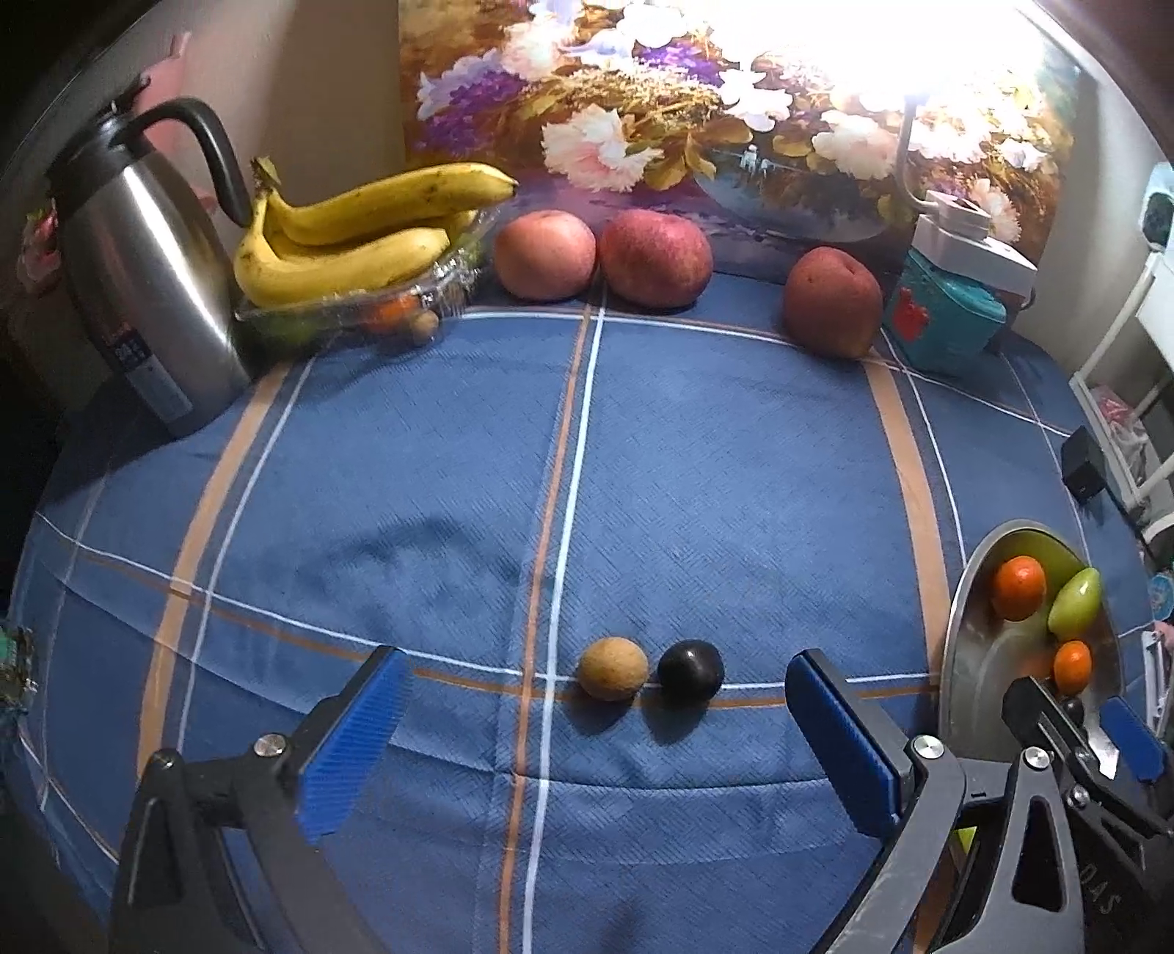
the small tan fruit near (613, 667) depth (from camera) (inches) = 6.4
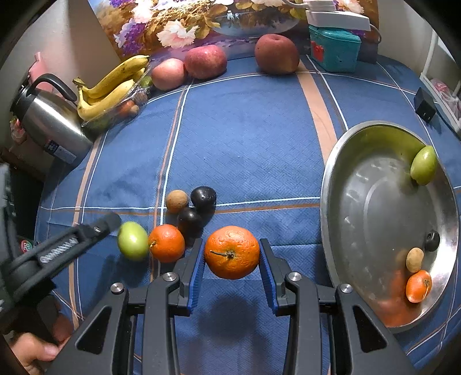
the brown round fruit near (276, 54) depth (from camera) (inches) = 7.7
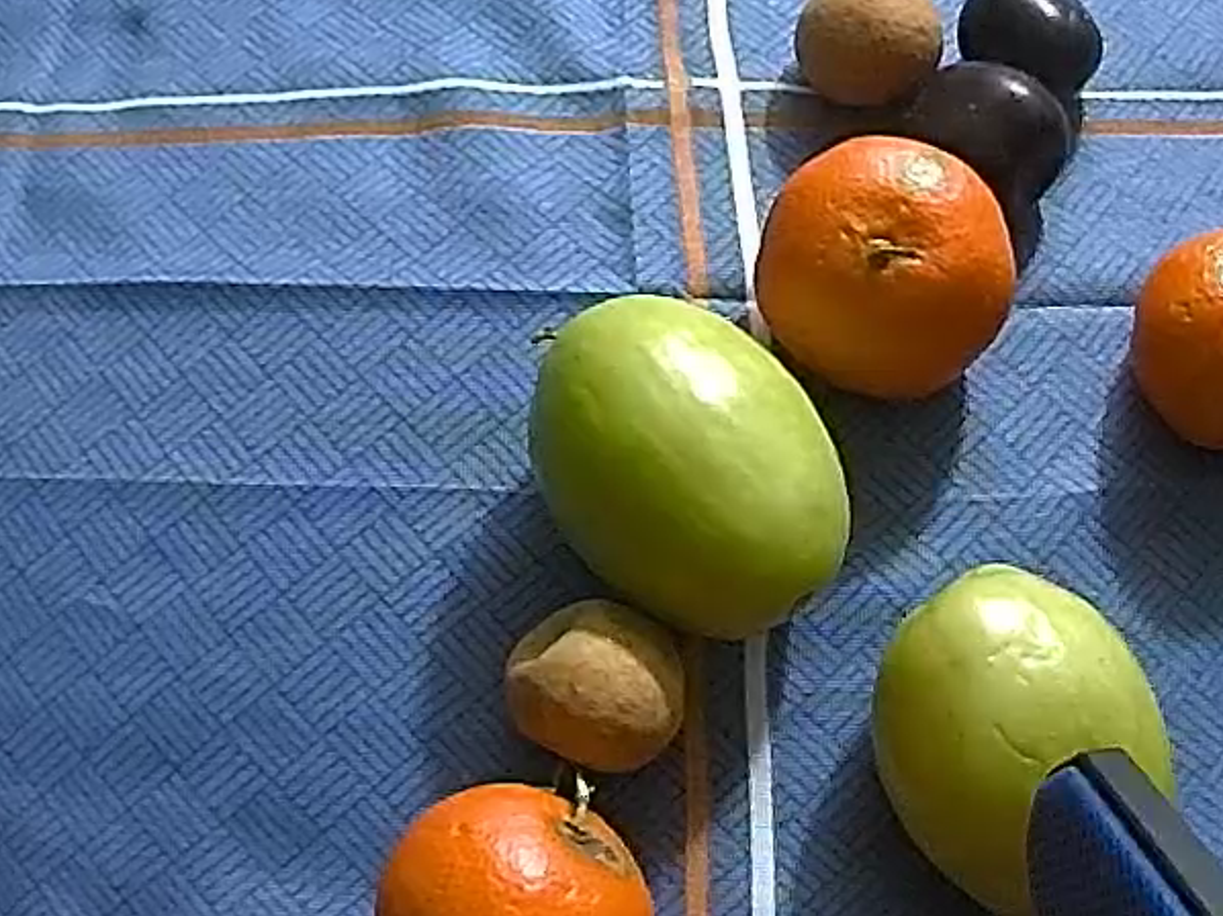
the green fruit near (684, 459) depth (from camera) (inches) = 6.3
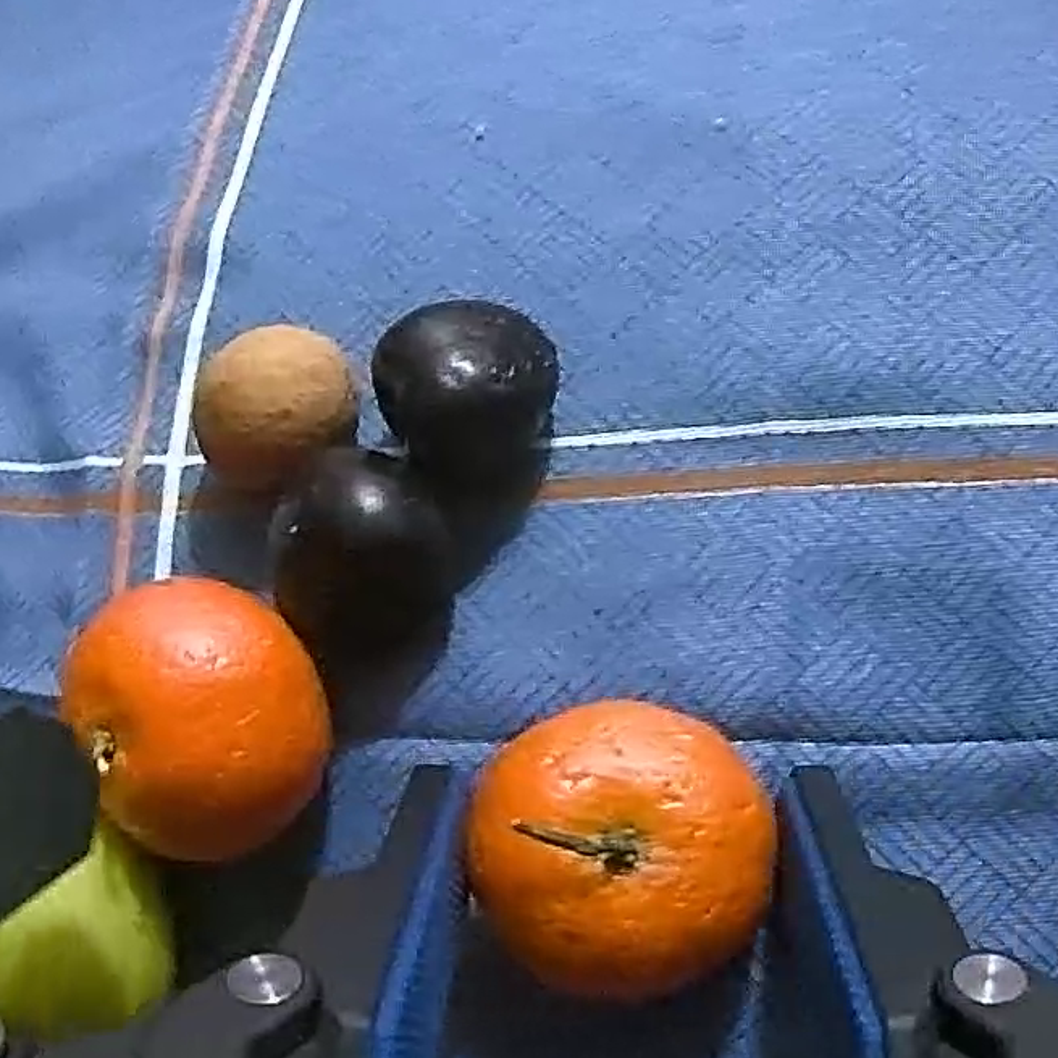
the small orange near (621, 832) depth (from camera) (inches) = 4.1
